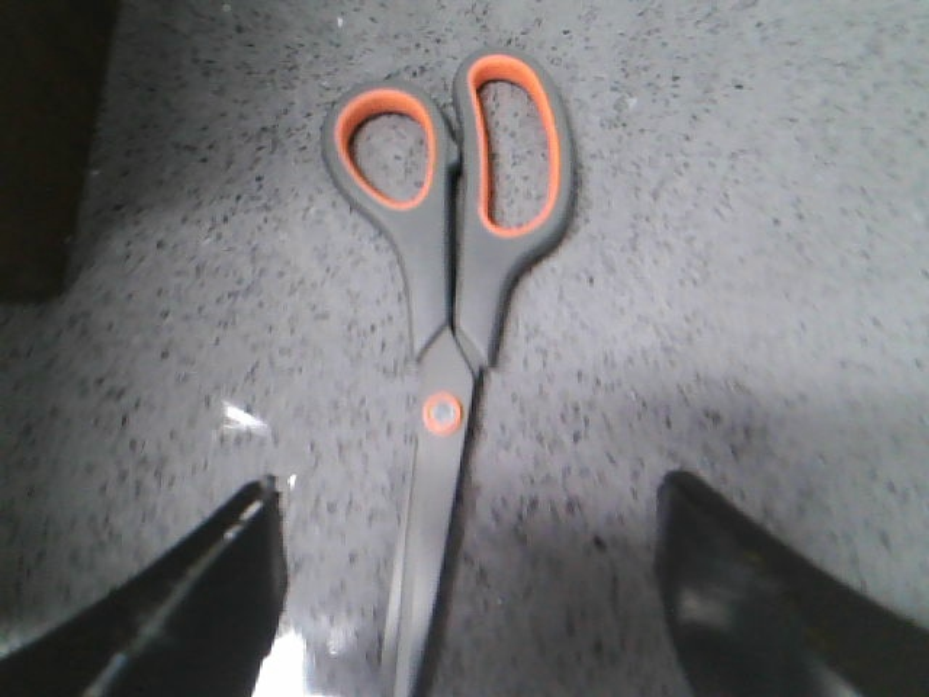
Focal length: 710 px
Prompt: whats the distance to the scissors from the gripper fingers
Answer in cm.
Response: roughly 10.8 cm

